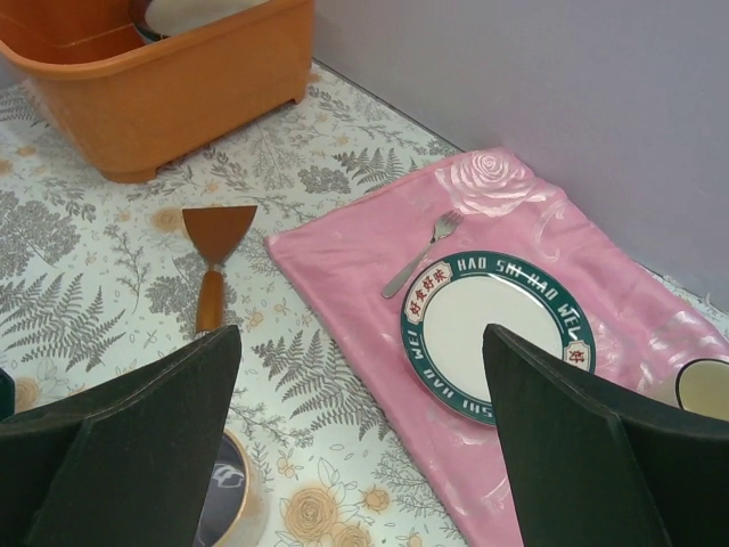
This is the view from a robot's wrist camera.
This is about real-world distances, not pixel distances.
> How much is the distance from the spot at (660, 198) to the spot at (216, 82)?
21.2 inches
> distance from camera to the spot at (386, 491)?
15.1 inches
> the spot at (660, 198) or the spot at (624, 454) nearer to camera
the spot at (624, 454)
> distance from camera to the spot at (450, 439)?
15.7 inches
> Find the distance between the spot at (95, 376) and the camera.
16.5 inches
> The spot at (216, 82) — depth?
20.9 inches
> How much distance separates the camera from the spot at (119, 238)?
20.2 inches
